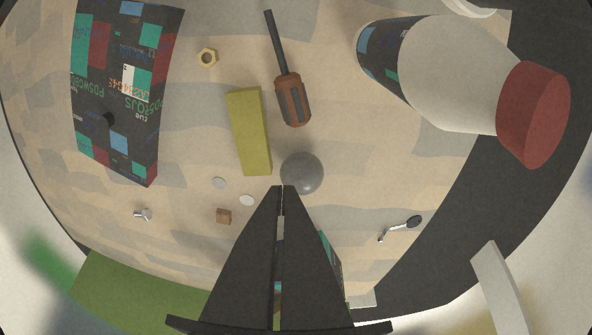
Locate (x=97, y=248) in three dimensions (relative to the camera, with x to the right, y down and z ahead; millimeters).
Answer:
(-667, 273, 436)

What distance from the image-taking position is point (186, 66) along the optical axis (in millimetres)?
160

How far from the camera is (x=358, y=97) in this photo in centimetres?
17.7

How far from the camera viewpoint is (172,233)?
0.313 m

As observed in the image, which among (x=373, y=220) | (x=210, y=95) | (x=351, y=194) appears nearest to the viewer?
(x=210, y=95)

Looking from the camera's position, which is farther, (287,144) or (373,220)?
(373,220)

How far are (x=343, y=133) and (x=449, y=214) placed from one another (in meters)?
1.820

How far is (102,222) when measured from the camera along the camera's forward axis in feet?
1.076

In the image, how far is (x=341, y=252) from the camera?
324 mm

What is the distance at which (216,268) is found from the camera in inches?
14.86

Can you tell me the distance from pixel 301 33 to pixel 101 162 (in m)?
0.287

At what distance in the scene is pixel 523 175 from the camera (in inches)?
45.95

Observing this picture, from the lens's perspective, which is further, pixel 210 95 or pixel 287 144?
pixel 287 144

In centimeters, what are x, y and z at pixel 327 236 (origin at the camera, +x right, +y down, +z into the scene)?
(4.6, 10.2, 29.5)

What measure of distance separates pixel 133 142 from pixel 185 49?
11.2cm

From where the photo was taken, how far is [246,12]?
13.5 cm

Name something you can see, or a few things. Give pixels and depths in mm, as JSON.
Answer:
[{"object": "coin", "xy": [246, 199], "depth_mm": 252}, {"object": "nut", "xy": [203, 59], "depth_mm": 153}, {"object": "screwdriver", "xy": [288, 84], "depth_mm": 150}, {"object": "bottle", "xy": [467, 81], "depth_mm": 46}, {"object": "ball", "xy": [302, 172], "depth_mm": 180}, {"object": "block", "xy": [250, 130], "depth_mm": 182}]

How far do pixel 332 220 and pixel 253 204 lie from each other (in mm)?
108
